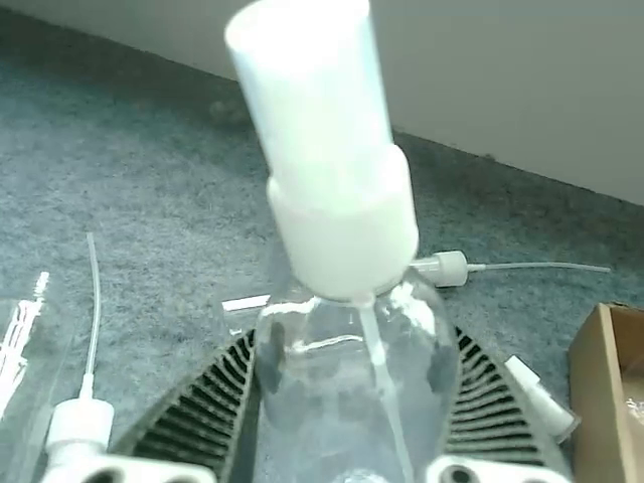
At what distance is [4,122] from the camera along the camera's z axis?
37.7 cm

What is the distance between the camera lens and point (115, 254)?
0.918ft

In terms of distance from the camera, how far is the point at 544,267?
0.334 metres

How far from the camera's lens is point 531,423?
0.084 meters

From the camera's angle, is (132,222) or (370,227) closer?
(370,227)

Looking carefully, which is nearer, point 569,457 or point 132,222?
point 569,457

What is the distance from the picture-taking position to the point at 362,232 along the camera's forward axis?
7.6 centimetres

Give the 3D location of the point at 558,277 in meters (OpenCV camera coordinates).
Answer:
(0.162, 0.025, 0.328)

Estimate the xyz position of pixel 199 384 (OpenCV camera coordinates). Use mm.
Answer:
(-28, 29, 94)

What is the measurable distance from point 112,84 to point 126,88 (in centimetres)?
1.6

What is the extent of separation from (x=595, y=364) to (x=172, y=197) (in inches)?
11.27

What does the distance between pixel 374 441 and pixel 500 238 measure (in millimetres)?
286

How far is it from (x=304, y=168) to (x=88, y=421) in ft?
0.559

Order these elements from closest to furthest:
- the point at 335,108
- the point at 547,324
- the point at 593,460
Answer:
1. the point at 335,108
2. the point at 593,460
3. the point at 547,324

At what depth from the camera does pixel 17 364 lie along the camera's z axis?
0.706 feet

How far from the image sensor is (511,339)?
275mm

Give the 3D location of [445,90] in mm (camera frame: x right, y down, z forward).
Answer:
(106, -145, 433)

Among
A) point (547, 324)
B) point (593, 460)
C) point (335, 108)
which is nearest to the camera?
point (335, 108)

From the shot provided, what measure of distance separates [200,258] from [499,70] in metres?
0.306

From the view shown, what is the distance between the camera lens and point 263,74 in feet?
0.201

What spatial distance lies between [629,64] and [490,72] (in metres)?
0.107

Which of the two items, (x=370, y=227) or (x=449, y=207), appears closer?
(x=370, y=227)

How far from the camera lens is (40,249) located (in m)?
0.274
